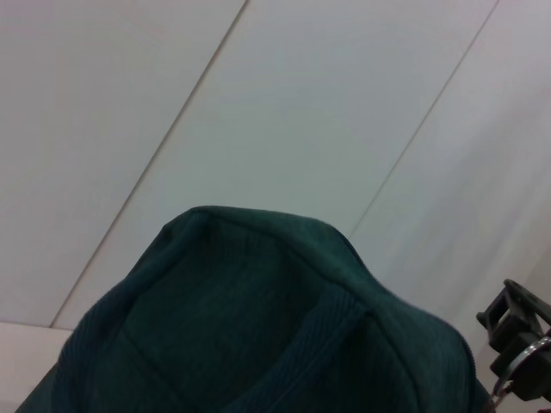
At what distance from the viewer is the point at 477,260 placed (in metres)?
1.200

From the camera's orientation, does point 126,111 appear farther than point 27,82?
Yes

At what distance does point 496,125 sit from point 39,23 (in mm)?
787

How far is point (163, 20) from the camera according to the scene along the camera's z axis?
15.88 inches

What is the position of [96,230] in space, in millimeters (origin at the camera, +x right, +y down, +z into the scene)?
(-148, 18, 450)

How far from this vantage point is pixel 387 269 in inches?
35.08

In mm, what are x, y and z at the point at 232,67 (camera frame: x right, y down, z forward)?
(-34, -126, 467)

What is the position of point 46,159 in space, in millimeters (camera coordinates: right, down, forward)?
(-166, -37, 392)

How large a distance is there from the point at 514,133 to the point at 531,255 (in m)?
0.669

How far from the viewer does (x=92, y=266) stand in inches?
18.31

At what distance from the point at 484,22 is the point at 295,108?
354 mm

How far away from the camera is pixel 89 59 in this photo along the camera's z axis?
0.379 metres

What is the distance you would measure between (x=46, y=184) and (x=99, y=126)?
2.35 inches

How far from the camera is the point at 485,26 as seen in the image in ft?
2.403

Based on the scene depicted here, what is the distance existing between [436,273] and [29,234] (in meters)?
0.837

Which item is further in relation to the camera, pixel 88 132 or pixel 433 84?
pixel 433 84

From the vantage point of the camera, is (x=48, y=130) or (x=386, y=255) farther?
(x=386, y=255)

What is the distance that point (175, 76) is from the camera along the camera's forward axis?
43.3 cm

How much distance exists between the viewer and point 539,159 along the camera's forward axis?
3.799ft

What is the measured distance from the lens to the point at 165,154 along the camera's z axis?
1.515ft

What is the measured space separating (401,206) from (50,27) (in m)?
0.596

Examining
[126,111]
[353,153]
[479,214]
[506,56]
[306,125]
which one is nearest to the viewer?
[126,111]

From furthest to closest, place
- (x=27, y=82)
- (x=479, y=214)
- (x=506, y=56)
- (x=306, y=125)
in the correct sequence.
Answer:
(x=479, y=214), (x=506, y=56), (x=306, y=125), (x=27, y=82)
